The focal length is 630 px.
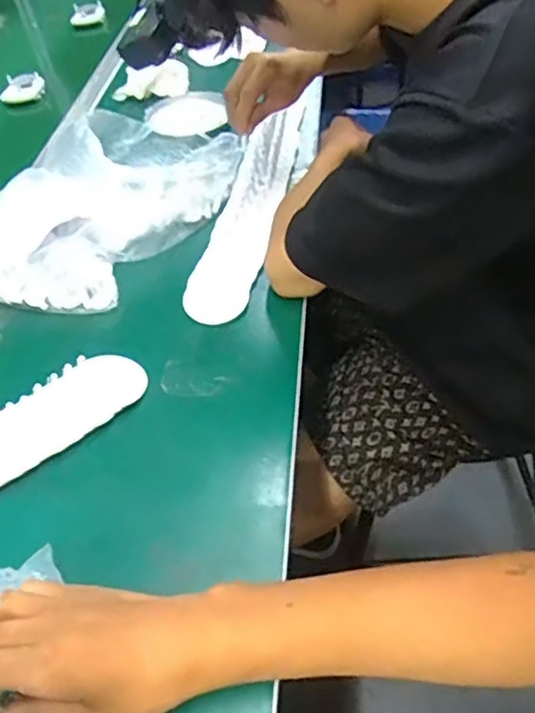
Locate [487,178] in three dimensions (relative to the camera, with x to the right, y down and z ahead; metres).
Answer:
(0.160, -0.130, 0.452)

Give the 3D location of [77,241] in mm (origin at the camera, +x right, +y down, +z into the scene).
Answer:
(-199, -121, 644)

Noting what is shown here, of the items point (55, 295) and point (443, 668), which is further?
point (55, 295)

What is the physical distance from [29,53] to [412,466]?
4.979 feet

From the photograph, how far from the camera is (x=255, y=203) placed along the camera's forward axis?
69.0cm

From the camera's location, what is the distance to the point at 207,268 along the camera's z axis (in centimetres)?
63.6

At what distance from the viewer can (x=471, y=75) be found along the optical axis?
0.393 meters

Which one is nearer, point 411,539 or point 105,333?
point 105,333

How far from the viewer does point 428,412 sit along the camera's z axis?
74.9 cm

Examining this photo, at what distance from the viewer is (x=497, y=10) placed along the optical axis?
0.396 m

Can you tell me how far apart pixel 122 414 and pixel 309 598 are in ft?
0.736

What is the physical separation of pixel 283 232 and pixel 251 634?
0.352 meters

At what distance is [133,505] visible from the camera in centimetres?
47.4

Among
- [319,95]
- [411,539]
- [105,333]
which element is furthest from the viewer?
[411,539]

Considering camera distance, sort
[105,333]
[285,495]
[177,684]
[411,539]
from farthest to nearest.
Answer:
1. [411,539]
2. [105,333]
3. [285,495]
4. [177,684]

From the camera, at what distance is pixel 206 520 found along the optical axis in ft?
1.531

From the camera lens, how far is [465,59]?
397 mm

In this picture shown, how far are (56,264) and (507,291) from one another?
449mm

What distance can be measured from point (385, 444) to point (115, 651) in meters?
0.451

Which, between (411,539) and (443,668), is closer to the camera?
(443,668)

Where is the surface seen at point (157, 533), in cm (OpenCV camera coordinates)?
(-8.2, 13.0, 46.7)

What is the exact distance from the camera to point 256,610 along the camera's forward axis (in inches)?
14.67

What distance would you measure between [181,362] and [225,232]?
0.174 meters
